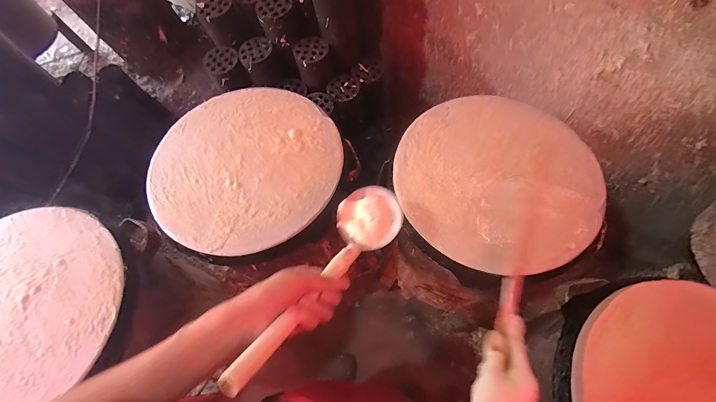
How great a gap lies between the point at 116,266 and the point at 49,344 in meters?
0.143

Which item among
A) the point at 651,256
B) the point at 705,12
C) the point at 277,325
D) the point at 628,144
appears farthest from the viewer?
the point at 651,256

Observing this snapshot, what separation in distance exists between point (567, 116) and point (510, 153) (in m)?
0.590

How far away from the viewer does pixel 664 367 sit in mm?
469

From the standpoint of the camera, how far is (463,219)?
57.2 centimetres

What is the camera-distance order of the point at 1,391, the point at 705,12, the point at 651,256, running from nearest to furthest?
the point at 1,391
the point at 705,12
the point at 651,256

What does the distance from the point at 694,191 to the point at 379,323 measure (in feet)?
3.659

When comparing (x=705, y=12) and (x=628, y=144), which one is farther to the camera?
(x=628, y=144)

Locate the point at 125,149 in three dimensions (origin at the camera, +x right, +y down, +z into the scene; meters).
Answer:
(-1.014, -0.225, 1.415)

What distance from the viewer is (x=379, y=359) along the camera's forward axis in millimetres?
1231

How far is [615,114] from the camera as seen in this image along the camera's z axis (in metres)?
0.955

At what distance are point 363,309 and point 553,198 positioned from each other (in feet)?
2.928

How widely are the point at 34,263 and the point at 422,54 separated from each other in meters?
1.199

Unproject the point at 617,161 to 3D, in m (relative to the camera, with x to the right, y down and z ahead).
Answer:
(0.857, -0.132, 1.072)

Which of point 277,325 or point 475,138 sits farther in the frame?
point 475,138

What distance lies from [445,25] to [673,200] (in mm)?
946

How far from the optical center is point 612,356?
1.554 ft

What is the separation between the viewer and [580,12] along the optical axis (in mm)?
806

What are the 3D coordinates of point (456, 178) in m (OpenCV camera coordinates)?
(0.183, -0.043, 0.604)

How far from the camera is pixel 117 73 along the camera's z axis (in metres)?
1.289

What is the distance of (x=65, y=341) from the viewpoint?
52.1cm

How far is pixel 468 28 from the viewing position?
1012 mm

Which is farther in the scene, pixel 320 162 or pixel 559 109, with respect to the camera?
pixel 559 109
